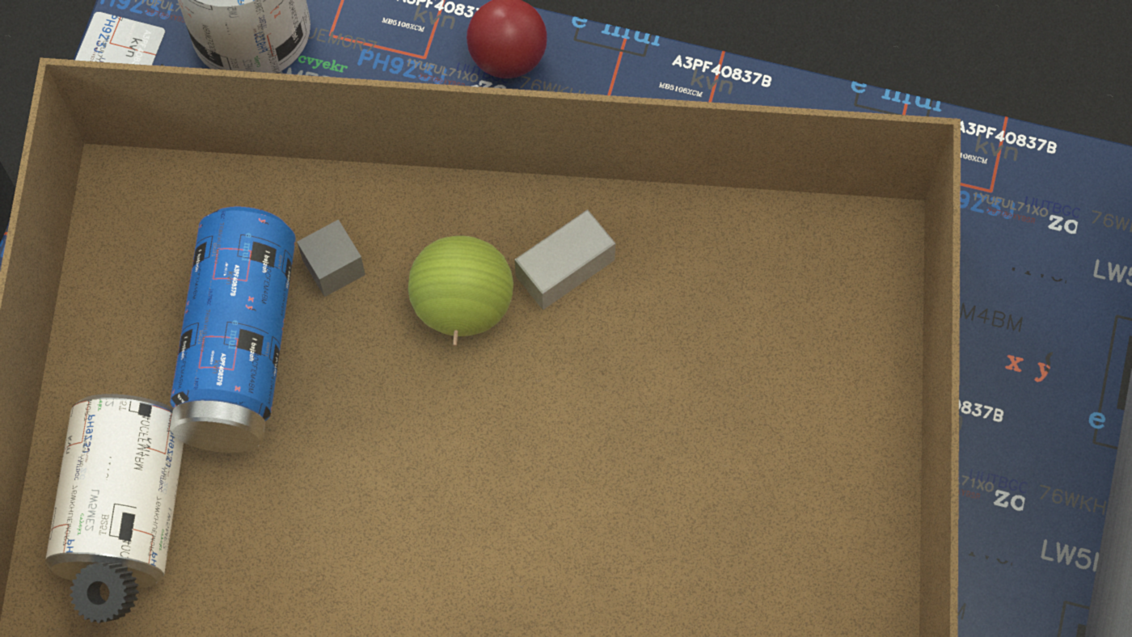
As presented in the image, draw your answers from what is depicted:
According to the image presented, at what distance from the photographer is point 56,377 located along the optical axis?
1.413 meters

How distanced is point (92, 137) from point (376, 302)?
235 millimetres

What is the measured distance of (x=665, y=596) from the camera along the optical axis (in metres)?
1.358

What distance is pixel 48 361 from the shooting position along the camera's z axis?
4.649 feet

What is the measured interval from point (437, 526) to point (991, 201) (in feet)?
1.471

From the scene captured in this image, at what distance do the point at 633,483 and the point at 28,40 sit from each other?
4.456ft

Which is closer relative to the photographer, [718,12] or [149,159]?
[149,159]

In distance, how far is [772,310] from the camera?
1431mm

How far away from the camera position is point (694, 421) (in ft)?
4.598

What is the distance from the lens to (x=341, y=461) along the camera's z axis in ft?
4.565

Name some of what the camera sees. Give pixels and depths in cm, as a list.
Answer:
- block (331, 258): 141.0 cm

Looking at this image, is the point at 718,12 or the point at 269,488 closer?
the point at 269,488

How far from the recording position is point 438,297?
1.368 m

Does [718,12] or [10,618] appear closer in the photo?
[10,618]

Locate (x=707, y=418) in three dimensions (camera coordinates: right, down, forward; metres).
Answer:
(0.095, 0.067, 1.402)

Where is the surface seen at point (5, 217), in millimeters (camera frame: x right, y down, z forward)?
(-581, -104, 2170)

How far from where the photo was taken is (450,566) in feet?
4.479

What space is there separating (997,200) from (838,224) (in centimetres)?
11.4
